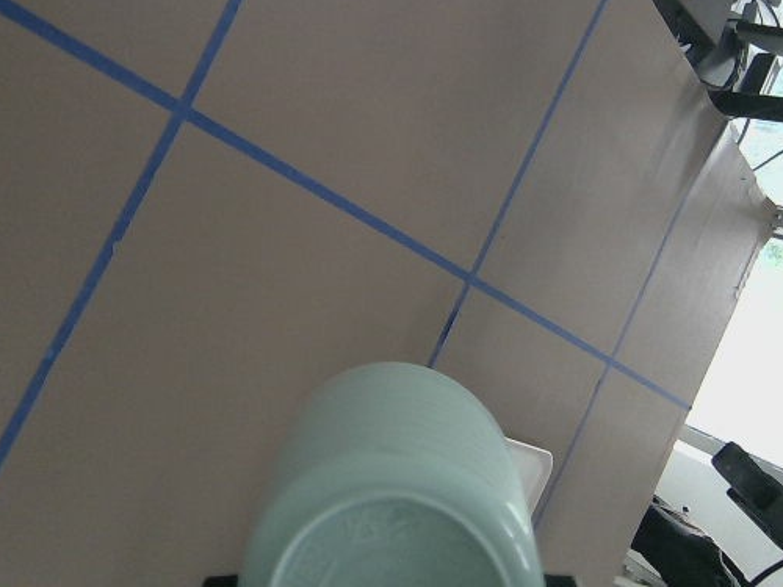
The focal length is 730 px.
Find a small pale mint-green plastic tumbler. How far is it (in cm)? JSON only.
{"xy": [396, 492], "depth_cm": 13.3}
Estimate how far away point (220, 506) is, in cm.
61.4
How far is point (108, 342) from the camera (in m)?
0.51
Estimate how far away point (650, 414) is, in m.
1.19
